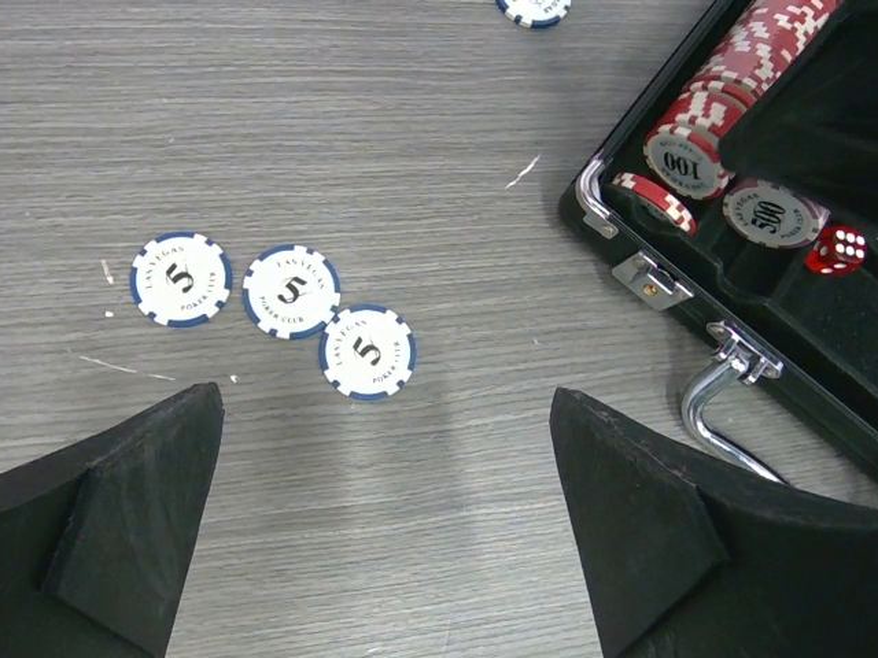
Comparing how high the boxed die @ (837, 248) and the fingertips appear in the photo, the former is higher.
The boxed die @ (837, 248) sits 9.4in from the gripper's fingertips.
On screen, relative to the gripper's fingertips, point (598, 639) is lower.
